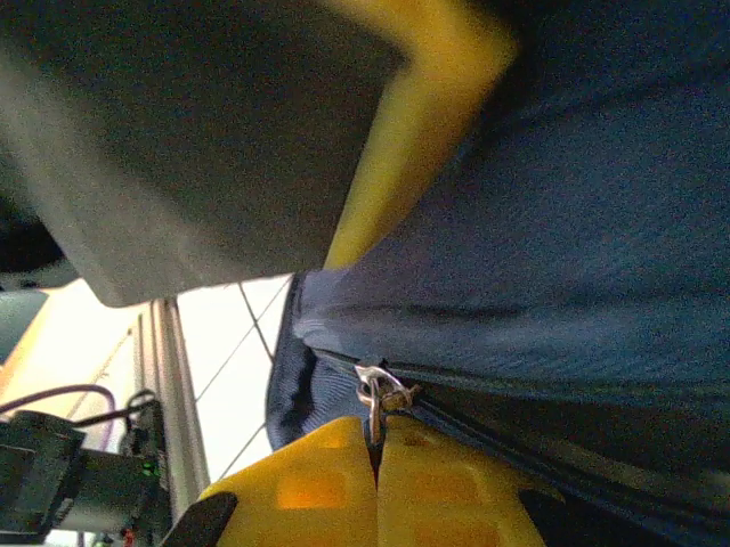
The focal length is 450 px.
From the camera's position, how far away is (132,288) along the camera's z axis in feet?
0.20

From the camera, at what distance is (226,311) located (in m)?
0.47

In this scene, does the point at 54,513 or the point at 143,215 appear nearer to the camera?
the point at 143,215

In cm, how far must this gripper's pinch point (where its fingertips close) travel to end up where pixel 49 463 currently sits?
35.4

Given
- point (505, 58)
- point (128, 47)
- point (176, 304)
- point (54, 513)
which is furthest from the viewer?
point (176, 304)

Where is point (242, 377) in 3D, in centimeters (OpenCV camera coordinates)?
(-10.6, 8.6, 38.9)

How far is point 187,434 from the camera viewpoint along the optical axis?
1.352 feet

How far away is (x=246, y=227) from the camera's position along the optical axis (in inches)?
2.09

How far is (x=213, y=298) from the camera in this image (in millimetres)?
504

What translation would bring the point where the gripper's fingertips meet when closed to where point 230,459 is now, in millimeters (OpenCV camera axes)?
(-106, 107, 256)

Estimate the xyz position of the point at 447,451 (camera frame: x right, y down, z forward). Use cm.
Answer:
(1.4, 2.9, 7.4)

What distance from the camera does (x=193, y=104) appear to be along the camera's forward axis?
0.120 feet

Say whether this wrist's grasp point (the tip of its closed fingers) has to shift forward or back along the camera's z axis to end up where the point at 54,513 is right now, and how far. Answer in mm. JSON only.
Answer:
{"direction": "forward", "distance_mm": 244}

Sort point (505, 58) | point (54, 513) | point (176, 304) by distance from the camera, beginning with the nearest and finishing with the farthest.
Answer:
point (505, 58), point (54, 513), point (176, 304)

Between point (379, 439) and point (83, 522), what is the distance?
0.40 meters

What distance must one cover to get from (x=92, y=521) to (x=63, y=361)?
1.196ft

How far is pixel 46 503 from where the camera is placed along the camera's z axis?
1.076 ft

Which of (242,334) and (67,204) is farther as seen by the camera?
(242,334)

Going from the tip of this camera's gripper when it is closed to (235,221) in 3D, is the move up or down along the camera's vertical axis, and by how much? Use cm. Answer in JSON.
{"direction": "up", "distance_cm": 4.1}

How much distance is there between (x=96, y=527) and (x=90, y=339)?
1.172 ft

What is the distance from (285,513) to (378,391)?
0.03 m

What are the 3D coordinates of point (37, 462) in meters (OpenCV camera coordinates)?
(-0.241, 0.136, 0.329)

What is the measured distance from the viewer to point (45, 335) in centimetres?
61.8

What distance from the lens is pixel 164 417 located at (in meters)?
0.46

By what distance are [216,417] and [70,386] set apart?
1.290 ft

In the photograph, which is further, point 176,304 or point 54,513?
point 176,304

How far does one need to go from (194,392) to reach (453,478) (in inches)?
16.41
